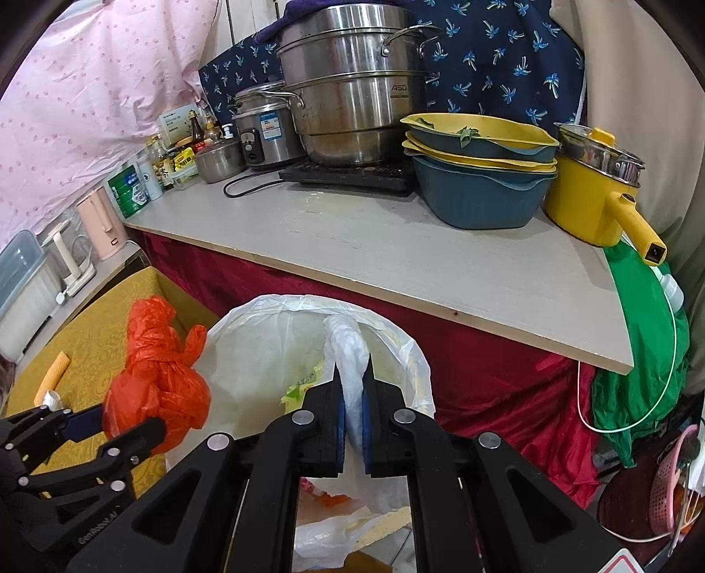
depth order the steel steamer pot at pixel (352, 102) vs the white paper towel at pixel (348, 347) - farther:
The steel steamer pot
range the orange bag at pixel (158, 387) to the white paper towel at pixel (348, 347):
13.1 centimeters
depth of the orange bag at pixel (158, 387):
13.4 centimeters
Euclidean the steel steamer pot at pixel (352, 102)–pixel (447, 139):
20.5 centimeters
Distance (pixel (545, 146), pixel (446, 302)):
23.4 centimeters
